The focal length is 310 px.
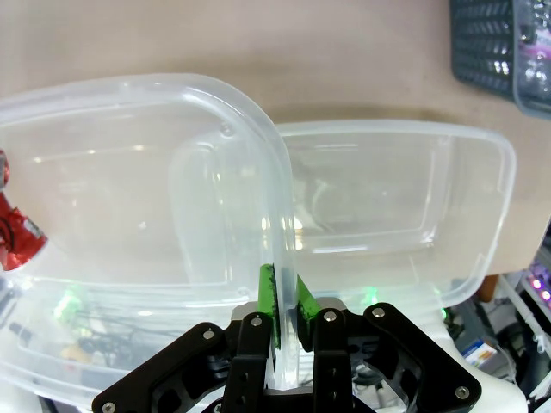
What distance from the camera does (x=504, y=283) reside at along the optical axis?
1.486 metres

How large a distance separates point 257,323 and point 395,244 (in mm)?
333

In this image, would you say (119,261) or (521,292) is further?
(521,292)

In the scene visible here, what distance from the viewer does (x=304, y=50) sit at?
0.935 feet

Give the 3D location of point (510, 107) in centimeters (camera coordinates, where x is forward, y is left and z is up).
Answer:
(30.4, -30.3, 13.6)

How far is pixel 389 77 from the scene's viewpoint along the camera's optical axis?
0.975 feet

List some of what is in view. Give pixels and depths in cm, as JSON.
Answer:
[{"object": "tub wall", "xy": [130, 172], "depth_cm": 30.5}]

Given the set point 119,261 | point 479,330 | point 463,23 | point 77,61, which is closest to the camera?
point 463,23

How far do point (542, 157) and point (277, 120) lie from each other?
39.4 cm

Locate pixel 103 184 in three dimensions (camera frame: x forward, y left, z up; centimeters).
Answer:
(31.0, 19.1, 3.1)

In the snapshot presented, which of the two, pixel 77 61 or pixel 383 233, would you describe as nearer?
pixel 77 61

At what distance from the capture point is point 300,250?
39.7 centimetres

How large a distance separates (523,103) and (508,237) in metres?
0.296

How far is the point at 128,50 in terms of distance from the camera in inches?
10.88

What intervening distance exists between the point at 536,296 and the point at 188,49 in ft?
7.384

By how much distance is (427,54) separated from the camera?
0.283 metres

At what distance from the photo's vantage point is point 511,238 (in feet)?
1.306

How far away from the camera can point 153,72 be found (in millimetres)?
290
